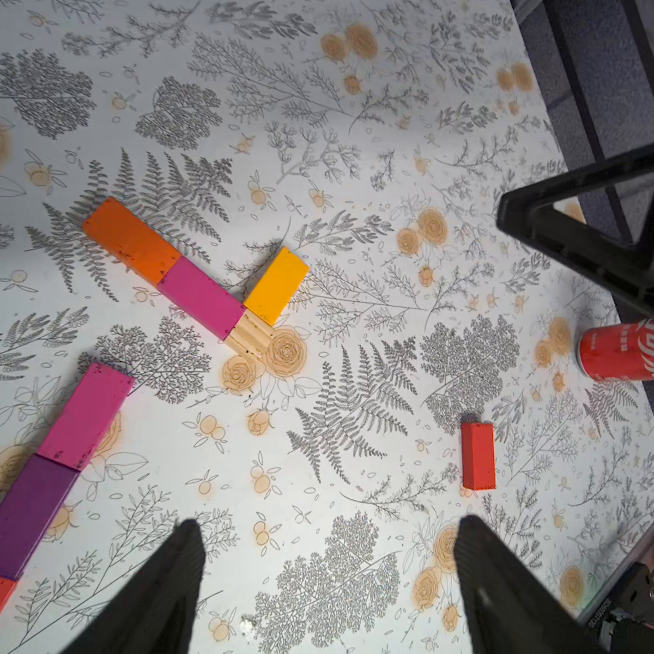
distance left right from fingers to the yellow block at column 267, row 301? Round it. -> left by 0.05 m
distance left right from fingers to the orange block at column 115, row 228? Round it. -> left by 0.15 m
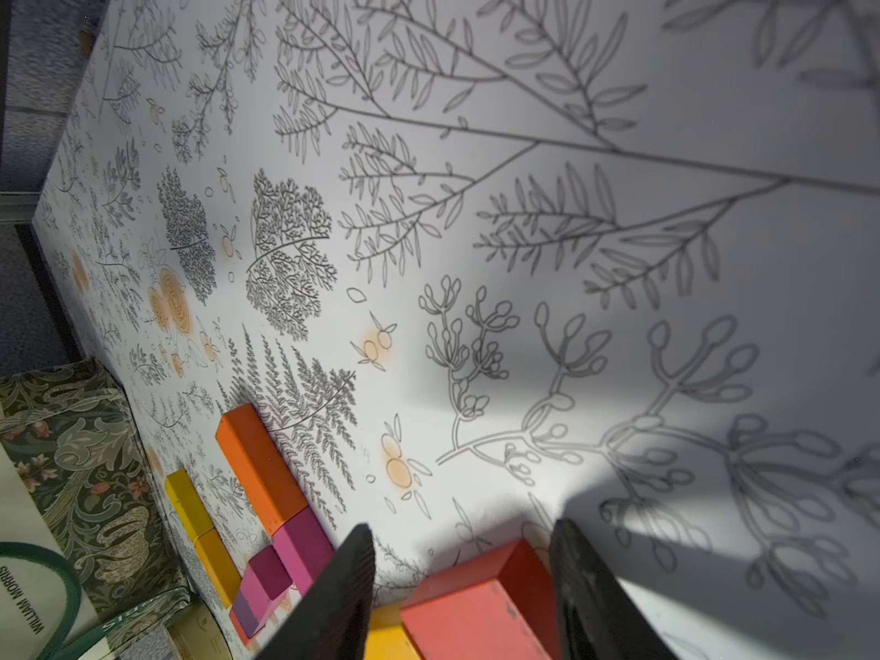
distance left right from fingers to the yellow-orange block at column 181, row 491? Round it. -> left by 0.25 m
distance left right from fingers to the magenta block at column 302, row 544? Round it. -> left by 0.08 m
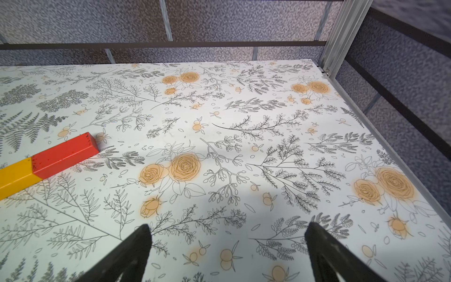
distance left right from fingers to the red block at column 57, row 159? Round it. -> left by 0.21 m
